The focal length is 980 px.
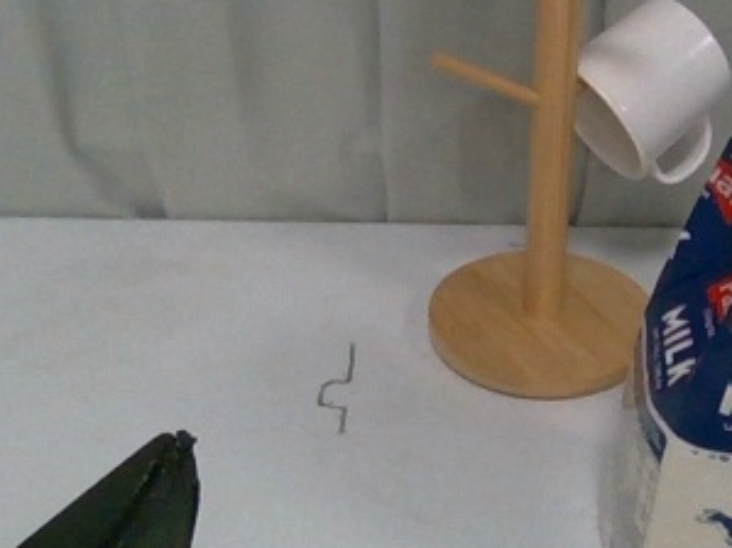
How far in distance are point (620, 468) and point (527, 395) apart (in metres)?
0.092

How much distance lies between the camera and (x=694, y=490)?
315 millimetres

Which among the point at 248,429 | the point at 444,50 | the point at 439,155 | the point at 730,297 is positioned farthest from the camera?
the point at 439,155

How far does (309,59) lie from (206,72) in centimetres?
6.0

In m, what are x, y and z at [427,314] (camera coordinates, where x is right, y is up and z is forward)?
(0.034, -0.022, 0.541)

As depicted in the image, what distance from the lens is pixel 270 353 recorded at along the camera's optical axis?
1.783 ft

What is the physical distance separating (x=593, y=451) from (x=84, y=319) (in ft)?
0.978

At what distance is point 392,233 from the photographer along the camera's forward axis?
64.2 cm

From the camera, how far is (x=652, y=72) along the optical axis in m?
0.455

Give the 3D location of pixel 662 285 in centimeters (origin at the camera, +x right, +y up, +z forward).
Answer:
(11.2, -0.4, 36.2)

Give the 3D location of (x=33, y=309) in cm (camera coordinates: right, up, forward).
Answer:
(-19.0, -2.0, 59.1)

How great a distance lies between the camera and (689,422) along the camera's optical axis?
304 mm

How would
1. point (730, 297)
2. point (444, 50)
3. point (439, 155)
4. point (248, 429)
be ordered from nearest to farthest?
1. point (730, 297)
2. point (248, 429)
3. point (444, 50)
4. point (439, 155)

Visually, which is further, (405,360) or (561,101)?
(405,360)

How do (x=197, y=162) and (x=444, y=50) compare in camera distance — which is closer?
(x=444, y=50)

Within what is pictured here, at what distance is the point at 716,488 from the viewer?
311 millimetres

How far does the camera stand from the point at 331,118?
0.592 metres

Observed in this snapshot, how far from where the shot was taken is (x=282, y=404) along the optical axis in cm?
50.6

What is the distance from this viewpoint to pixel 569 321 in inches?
20.78

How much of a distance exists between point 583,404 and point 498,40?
0.207m

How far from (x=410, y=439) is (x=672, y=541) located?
16.8cm

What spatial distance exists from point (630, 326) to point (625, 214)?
0.129 m

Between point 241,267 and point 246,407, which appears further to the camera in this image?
point 241,267
